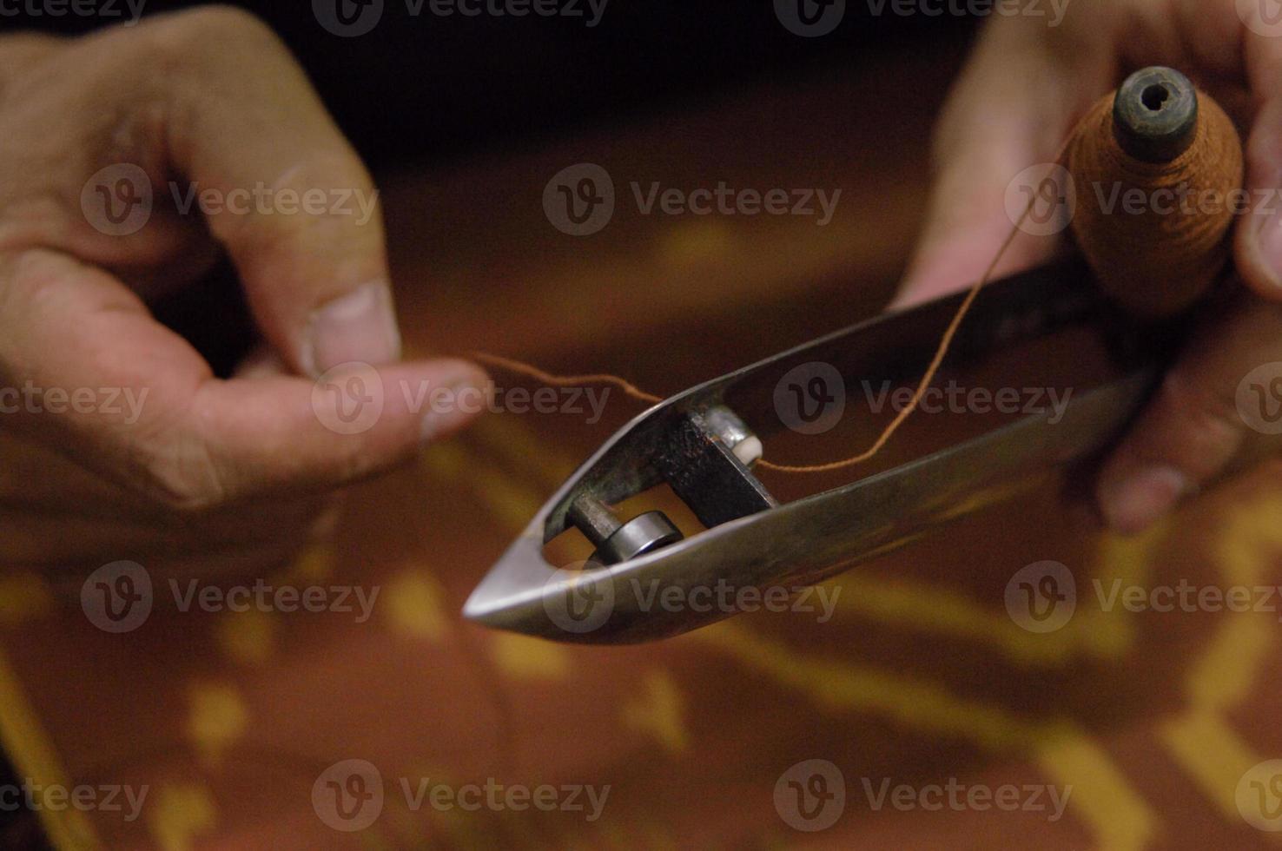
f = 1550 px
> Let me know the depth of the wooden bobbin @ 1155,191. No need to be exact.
35 centimetres.
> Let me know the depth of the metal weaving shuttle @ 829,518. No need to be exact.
34 centimetres.
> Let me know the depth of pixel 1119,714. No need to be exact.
45 centimetres.
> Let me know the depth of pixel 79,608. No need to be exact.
47 centimetres.
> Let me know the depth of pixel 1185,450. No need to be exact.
42 centimetres.
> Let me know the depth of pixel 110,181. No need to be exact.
41 centimetres.
